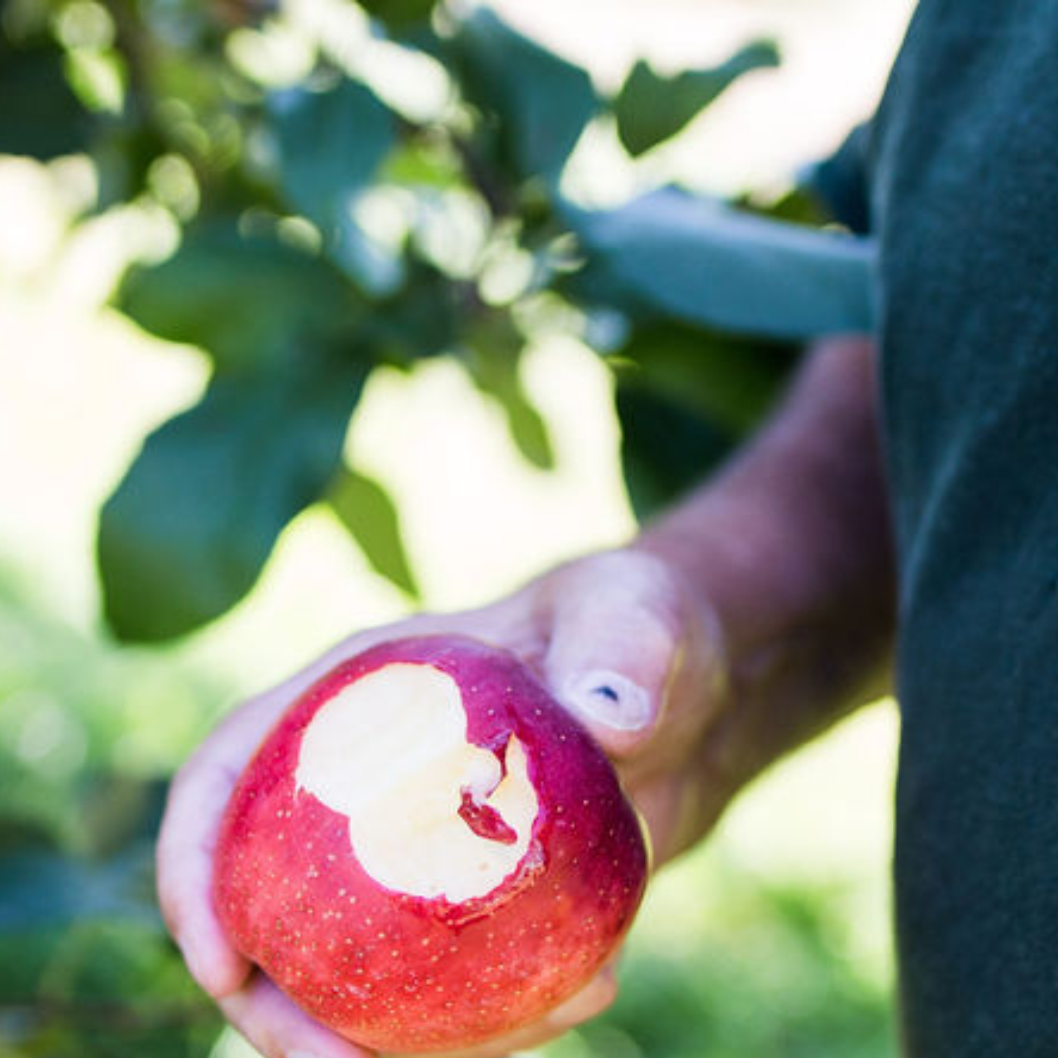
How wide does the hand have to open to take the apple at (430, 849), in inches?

3.0in

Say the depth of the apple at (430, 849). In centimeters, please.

57.2cm

